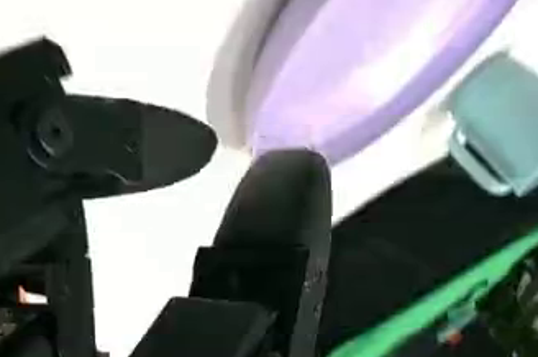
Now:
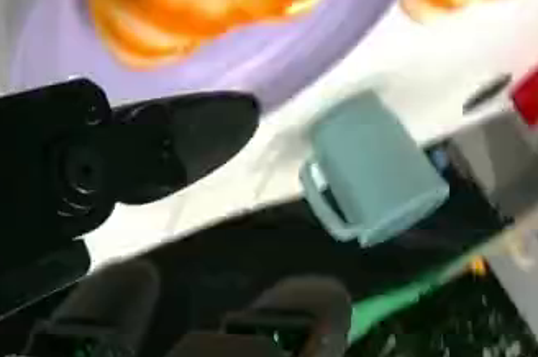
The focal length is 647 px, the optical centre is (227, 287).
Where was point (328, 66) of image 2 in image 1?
[477, 47]
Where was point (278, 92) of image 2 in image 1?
[432, 80]
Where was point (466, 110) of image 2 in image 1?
out of view
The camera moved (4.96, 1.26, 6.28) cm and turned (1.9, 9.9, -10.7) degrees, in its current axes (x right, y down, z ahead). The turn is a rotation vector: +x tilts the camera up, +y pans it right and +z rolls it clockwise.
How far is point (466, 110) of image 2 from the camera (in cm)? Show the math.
Same point in image 1: out of view, so can't triangulate
Estimated depth ≈ 68.1 cm
